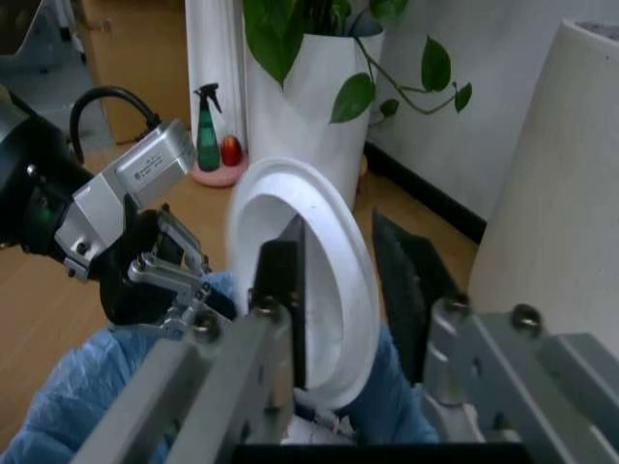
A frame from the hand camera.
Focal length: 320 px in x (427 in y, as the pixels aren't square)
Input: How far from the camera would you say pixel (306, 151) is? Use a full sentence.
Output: The range from the camera to pixel (306, 151) is 80.5 cm.
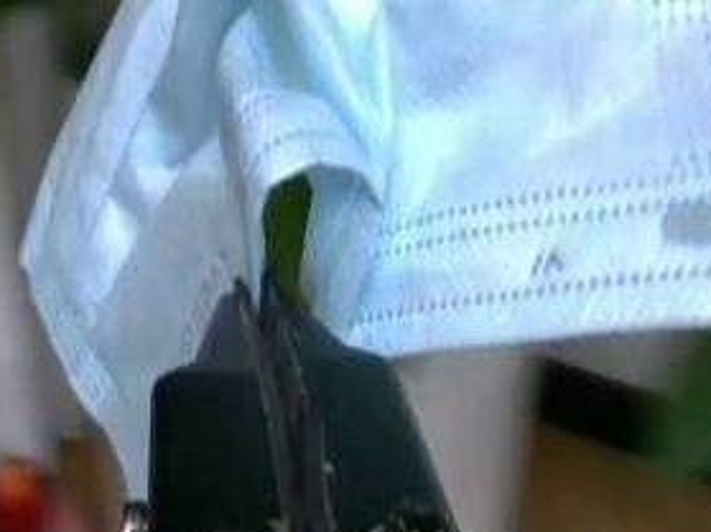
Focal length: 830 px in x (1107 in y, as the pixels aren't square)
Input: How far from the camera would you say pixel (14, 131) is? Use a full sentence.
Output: The range from the camera to pixel (14, 131) is 72.0 cm.
